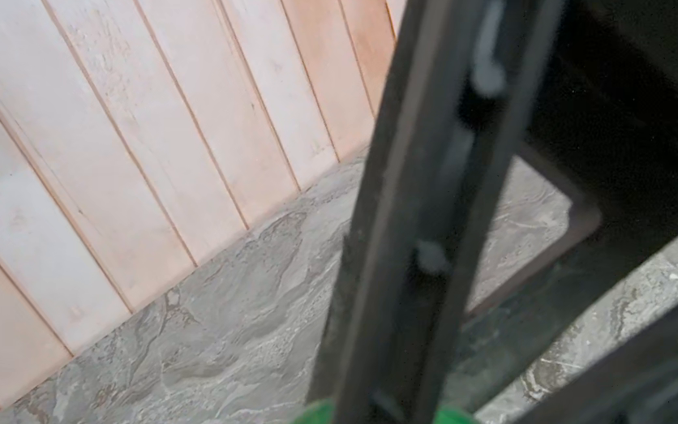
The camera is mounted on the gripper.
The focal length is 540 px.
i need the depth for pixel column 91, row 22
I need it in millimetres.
Approximately 481 millimetres.
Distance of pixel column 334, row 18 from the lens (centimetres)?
Approximately 60.9 centimetres.
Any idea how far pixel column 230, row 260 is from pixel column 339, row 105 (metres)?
Approximately 0.214 metres.
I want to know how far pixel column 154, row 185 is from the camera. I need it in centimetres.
Approximately 53.6 centimetres.
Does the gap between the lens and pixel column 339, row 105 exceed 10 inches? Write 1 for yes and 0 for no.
1
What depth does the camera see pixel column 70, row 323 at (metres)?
Approximately 0.517 metres.
